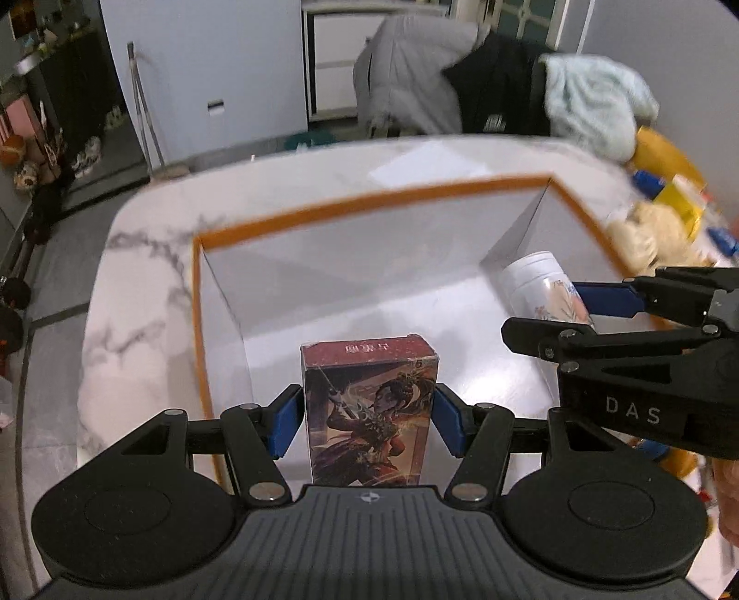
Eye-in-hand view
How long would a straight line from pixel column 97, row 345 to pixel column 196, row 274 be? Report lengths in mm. 210 millimeters
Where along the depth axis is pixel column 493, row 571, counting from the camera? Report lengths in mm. 39 millimeters
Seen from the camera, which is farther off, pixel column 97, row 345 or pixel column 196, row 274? Pixel column 97, row 345
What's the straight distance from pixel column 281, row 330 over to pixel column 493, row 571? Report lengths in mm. 272 millimeters
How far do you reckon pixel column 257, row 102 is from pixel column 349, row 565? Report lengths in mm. 1885 millimeters
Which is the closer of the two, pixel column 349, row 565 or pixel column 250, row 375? Pixel column 349, row 565
